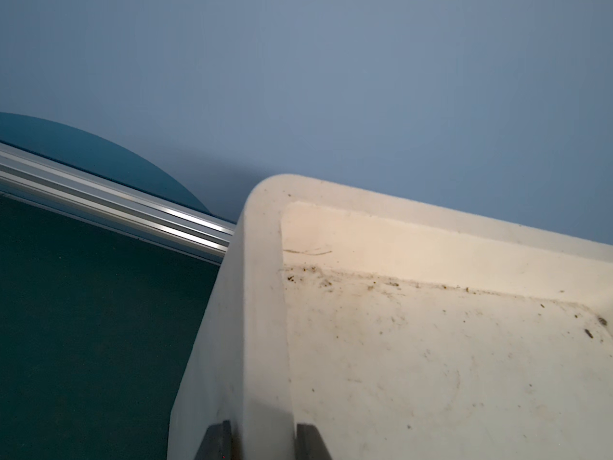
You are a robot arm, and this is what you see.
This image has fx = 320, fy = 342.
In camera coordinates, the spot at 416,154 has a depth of 350 mm.
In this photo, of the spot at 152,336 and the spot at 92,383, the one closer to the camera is the spot at 92,383.
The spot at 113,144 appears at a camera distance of 349 mm.
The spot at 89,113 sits 326 mm from the camera.
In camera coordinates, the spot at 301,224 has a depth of 139 mm.
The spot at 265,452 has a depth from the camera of 76 mm.
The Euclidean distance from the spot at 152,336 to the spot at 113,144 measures 209 mm.
